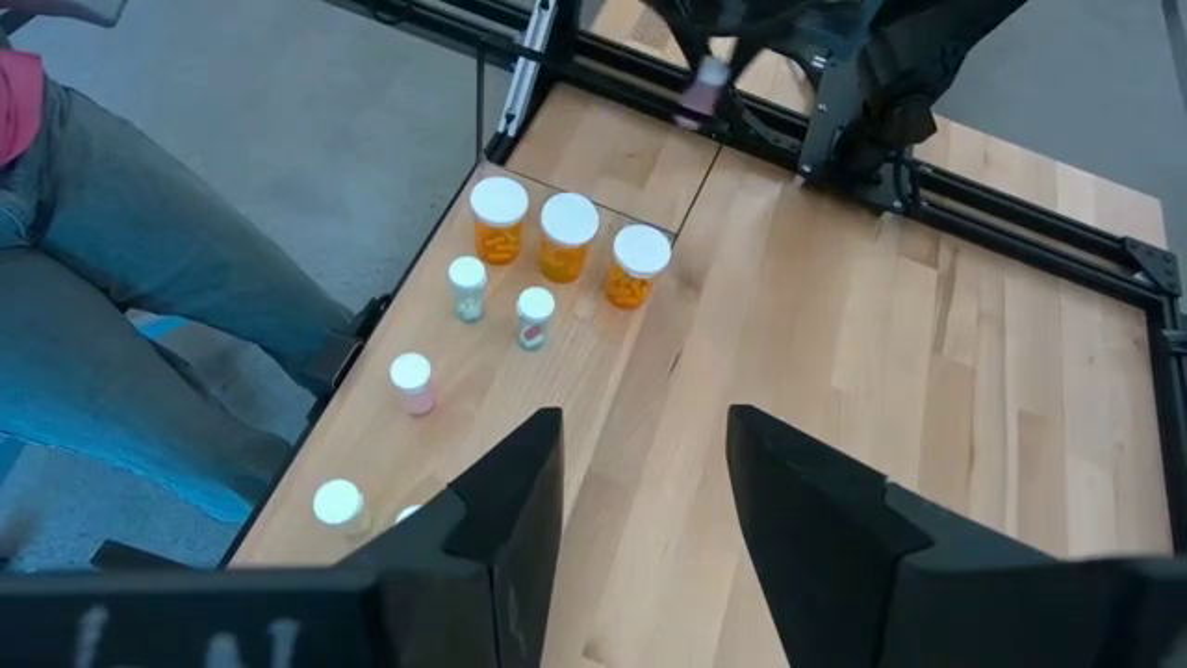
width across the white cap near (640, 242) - 1.7 in
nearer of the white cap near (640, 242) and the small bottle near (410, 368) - The small bottle
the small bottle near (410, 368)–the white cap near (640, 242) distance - 7.9 in
